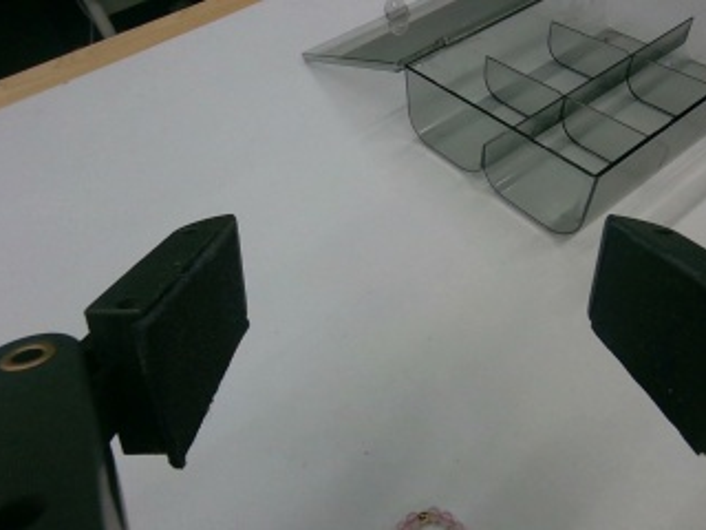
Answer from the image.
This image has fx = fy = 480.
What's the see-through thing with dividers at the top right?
An open plastic compartment box

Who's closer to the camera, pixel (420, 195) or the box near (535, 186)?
the box near (535, 186)

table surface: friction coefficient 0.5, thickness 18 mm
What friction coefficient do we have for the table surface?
The table surface's friction coefficient is 0.5.

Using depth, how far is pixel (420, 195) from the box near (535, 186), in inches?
~2.4 in

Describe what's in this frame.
A clear divided box with its lid open sits on a white table beyond two dark gripper fingers, with a small pink beaded ring-like item partly visible at the bottom edge.

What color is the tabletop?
The tabletop is white.

